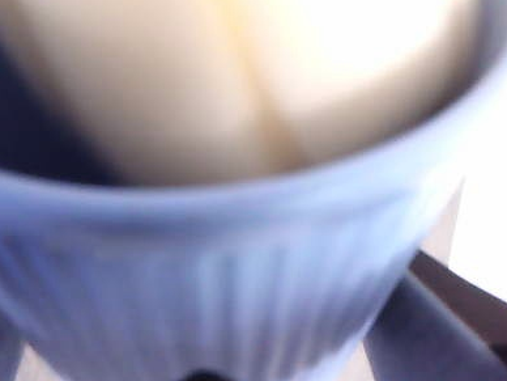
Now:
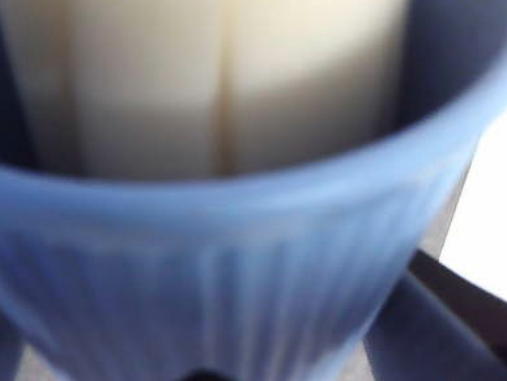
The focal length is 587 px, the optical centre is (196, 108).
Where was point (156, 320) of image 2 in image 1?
on the gripper
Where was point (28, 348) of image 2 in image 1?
on the gripper
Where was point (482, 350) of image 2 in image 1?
on the gripper
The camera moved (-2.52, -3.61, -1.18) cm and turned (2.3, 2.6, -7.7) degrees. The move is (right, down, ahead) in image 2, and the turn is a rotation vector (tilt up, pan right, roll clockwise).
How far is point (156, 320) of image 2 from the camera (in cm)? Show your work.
In image 1: it moves with the camera, so can't triangulate
Estimated depth ≈ 7.0 cm
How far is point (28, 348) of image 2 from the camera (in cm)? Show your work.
In image 1: it moves with the camera, so can't triangulate
Estimated depth ≈ 5.7 cm
